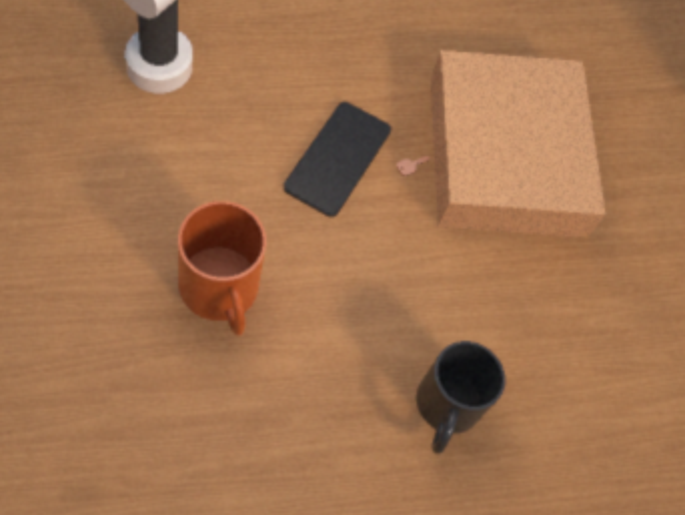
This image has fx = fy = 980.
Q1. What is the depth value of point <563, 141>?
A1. around 113.3 centimetres

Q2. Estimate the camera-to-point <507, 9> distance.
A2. around 128.2 centimetres

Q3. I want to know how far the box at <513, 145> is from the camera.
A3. around 112.1 centimetres

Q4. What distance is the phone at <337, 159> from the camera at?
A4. around 113.8 centimetres

